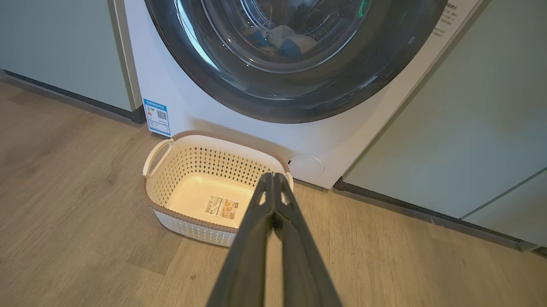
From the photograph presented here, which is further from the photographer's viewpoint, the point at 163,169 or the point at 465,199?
the point at 465,199

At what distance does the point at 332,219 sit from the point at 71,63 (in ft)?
2.758

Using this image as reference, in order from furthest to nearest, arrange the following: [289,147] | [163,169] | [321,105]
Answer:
[289,147], [163,169], [321,105]

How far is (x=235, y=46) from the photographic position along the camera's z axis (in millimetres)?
433

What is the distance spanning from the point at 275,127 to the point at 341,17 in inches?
10.82

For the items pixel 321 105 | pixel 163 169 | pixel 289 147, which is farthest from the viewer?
pixel 289 147

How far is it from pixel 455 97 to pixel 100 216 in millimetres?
811

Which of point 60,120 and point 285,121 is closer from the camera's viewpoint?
point 285,121

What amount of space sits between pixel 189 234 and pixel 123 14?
487 millimetres

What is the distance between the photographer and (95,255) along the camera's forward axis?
1.404 ft

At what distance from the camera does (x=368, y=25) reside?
32.9 centimetres

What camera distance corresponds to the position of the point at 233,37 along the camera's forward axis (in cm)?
42.6

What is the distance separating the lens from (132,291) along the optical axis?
401 millimetres

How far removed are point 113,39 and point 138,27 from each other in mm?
80

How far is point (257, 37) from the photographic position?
414mm

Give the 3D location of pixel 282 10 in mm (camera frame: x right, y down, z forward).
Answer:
(18, -251, 376)

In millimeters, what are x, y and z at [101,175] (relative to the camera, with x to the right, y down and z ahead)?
(-460, 73, 552)

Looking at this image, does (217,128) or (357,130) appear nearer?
(357,130)

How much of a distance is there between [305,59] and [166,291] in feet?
1.767

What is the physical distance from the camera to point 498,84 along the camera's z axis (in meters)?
0.364

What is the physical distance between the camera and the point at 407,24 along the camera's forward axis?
0.993ft

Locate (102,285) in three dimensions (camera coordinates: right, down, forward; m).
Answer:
(-0.337, 0.272, 0.396)

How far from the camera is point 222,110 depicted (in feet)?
1.753
